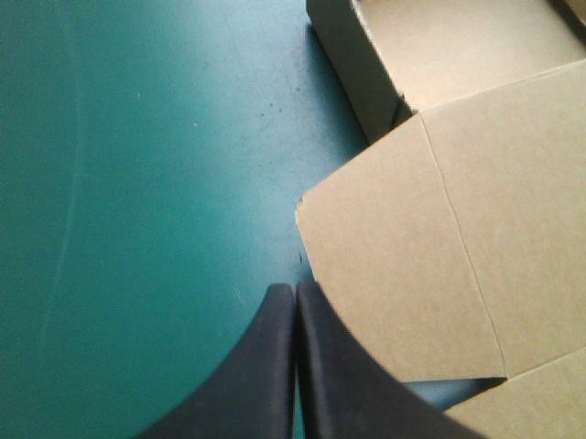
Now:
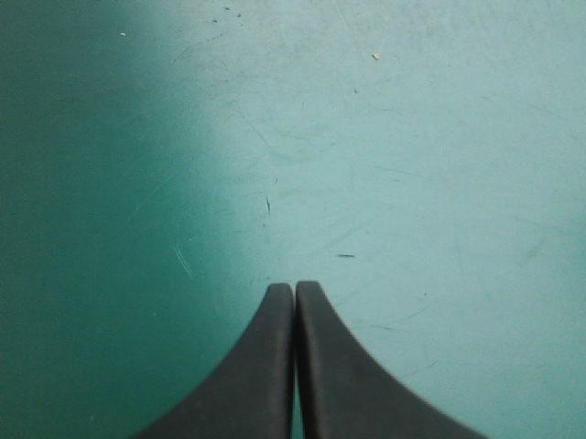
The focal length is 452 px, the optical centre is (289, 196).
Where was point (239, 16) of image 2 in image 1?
[280, 110]
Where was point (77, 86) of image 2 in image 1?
[163, 165]
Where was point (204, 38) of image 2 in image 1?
[254, 128]
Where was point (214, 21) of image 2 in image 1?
[262, 115]
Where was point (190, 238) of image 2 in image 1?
[245, 281]
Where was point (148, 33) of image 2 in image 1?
[214, 124]
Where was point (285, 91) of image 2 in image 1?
[313, 170]
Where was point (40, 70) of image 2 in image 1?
[137, 152]
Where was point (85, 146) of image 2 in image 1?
[170, 211]
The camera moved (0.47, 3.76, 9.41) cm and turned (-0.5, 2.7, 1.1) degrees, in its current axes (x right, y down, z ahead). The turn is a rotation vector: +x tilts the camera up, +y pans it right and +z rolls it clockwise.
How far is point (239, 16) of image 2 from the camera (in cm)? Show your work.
In image 1: (280, 110)
Lens distortion: small
Without the rotation = (280, 110) rotated by (0.5, -2.7, -1.1) degrees = (257, 106)
Parallax in y = 106 - 16 = 90 px
Pixels from centre = 106 - 196 = -90 px
Depth = (focal length × move down - pixels from centre × move ahead) / parallax = (452 × 3.76 - (-90) × 9.41) / 90 = (1699.52 - (-846.9)) / 90 = 2546.42 / 90 = 28.3 cm
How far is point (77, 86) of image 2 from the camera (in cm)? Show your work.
In image 1: (163, 165)
Lens distortion: small
Without the rotation = (163, 165) rotated by (0.5, -2.7, -1.1) degrees = (139, 163)
Parallax in y = 163 - 86 = 77 px
Pixels from centre = 163 - 196 = -33 px
Depth = (focal length × move down - pixels from centre × move ahead) / parallax = (452 × 3.76 - (-33) × 9.41) / 77 = (1699.52 - (-310.53)) / 77 = 2010.05 / 77 = 26.1 cm
